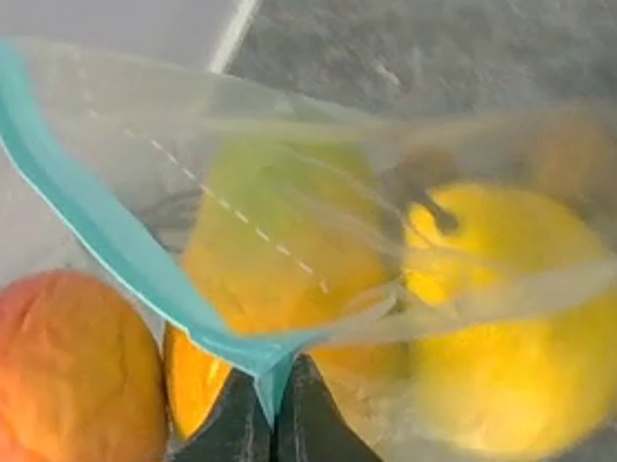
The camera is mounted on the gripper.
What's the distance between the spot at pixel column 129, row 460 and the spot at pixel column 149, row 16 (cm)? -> 46.3 cm.
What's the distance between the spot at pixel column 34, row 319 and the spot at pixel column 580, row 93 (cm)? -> 26.7 cm.
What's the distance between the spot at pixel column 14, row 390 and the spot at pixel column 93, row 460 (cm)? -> 2.7 cm.
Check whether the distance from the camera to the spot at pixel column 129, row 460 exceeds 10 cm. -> Yes.
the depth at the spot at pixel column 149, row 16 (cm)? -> 62.5 cm.
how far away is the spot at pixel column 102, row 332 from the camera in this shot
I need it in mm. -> 223 mm.
